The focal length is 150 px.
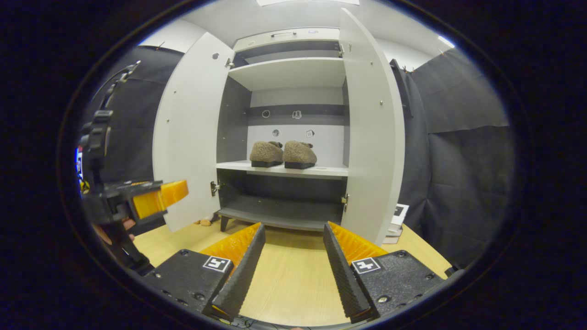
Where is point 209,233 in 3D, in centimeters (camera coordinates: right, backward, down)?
(-35.6, -48.2, 30.5)

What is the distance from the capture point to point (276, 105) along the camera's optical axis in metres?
0.69

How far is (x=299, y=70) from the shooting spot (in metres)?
0.48

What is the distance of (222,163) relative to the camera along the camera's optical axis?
0.50 m

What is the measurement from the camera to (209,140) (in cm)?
44.9

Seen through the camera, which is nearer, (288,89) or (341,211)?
(341,211)

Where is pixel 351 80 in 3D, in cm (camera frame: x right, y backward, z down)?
(15.8, -32.1, -27.9)

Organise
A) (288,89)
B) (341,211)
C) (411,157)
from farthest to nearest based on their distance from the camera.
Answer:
(411,157) > (288,89) > (341,211)

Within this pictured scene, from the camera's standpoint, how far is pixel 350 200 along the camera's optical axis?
13.44 inches

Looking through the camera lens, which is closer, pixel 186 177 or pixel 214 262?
pixel 214 262

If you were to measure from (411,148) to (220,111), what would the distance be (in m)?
1.14

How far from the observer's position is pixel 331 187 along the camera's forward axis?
2.230 feet

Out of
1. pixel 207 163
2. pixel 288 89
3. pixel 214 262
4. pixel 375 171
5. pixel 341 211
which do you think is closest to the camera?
pixel 214 262

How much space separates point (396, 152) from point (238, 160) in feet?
2.14

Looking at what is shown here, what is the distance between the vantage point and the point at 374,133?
0.688 feet

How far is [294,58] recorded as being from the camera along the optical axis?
403 mm

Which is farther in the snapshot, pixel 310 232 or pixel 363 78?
pixel 310 232

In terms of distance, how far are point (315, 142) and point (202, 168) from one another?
1.621 ft

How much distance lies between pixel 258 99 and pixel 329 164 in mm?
543

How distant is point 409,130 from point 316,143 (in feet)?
2.39

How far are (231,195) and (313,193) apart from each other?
385mm

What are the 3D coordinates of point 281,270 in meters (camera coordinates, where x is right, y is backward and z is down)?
(-0.038, -0.331, 0.339)

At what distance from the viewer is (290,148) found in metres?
0.38
